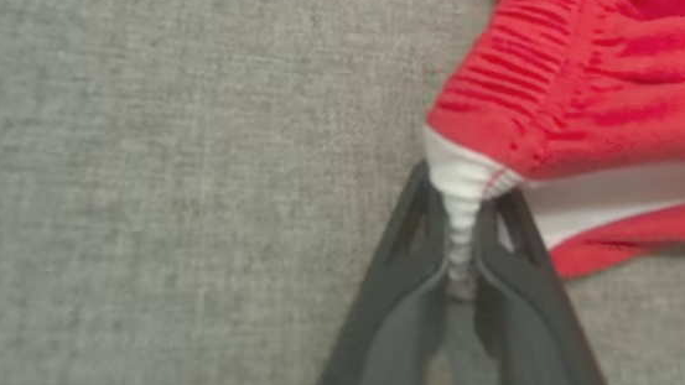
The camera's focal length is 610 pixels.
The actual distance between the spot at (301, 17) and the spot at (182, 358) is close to 6.5 centimetres.
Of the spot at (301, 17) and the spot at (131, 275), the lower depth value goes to the spot at (131, 275).
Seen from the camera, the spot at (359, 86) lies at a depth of 11.2 centimetres.
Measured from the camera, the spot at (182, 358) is 8.9 centimetres away.
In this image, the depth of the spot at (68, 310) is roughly 9.1 centimetres.
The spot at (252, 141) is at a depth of 10.5 centimetres.
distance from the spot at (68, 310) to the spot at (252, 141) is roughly 3.6 centimetres
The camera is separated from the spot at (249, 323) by 9.2 centimetres.
